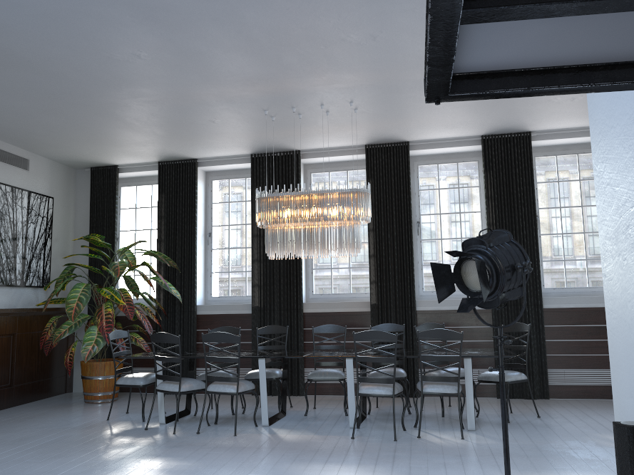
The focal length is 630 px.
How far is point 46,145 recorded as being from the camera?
27.0ft

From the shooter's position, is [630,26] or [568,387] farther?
[568,387]

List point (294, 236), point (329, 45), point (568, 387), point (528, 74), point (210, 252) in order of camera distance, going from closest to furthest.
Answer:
point (528, 74) → point (329, 45) → point (294, 236) → point (568, 387) → point (210, 252)

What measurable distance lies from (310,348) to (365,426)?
232 centimetres

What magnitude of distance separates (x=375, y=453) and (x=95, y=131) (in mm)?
4998

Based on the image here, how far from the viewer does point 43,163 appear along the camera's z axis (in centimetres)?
884

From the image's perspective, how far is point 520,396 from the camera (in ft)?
25.4

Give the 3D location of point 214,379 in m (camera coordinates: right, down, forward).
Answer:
(-0.98, 1.36, 6.14)

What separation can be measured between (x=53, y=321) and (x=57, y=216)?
5.55 feet

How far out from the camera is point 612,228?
3.22 metres

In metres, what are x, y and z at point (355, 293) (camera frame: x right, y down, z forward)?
(0.53, 0.76, 8.76)

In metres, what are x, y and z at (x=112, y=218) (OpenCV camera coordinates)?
(-3.02, -0.28, 9.37)

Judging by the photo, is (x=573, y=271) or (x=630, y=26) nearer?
(x=630, y=26)

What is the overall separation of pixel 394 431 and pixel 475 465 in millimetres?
1032

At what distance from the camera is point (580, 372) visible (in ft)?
25.0

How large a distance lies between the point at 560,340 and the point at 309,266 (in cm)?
342

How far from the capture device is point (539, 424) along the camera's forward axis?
20.2 feet

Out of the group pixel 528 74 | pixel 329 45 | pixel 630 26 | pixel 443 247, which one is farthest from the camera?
pixel 443 247

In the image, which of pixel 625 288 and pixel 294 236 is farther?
pixel 294 236

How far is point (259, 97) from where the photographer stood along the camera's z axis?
21.1ft

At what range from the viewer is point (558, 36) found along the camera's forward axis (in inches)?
73.0

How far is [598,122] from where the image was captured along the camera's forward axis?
3351 millimetres

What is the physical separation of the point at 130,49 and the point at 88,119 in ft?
7.23
